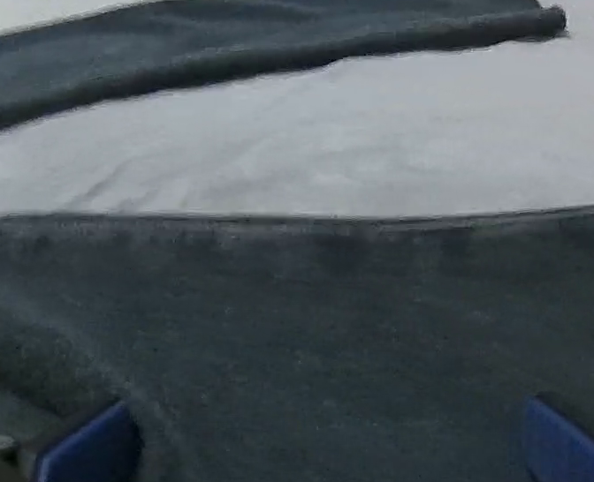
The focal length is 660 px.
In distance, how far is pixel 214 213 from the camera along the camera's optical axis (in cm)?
25.8

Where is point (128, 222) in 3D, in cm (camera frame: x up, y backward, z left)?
(0.7, -23.7, 6.2)

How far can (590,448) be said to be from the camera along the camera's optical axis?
9.6cm

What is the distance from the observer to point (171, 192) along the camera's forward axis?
0.896ft

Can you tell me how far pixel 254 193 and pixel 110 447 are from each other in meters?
0.161

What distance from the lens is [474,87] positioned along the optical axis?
0.338 meters

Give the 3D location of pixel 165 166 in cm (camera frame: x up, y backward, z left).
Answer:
(3.4, -29.4, 6.0)

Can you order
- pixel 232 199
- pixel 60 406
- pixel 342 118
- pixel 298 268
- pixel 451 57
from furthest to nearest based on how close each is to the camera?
pixel 451 57, pixel 342 118, pixel 232 199, pixel 298 268, pixel 60 406

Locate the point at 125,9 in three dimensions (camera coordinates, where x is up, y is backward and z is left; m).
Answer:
(0.184, -0.488, 0.138)

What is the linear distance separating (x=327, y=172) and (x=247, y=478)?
0.500ft

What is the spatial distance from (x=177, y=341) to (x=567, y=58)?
30.1 centimetres

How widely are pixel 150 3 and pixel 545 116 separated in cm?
32.7

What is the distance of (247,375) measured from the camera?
0.590ft

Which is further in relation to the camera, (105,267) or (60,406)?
(105,267)

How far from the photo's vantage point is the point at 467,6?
0.446 metres

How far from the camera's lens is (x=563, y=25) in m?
0.397

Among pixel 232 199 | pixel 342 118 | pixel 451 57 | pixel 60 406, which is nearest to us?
pixel 60 406

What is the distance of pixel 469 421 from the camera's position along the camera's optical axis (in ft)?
0.520

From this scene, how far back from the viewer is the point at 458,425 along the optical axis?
0.517ft

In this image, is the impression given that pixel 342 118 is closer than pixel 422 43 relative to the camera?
Yes

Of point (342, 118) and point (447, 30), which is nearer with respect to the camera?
point (342, 118)

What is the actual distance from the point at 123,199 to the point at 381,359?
0.145 m

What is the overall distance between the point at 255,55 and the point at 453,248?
226mm
